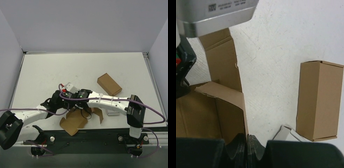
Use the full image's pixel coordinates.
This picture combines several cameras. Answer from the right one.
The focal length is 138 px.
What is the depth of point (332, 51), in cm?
39.7
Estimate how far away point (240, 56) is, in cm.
26.4
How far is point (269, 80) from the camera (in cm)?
29.9
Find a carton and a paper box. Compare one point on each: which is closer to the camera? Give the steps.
Carton: pixel (319, 99), depth ≈ 30.0 cm
Paper box: pixel (220, 63), depth ≈ 20.4 cm
Compare the depths: 20.4 < 30.0
Answer: paper box
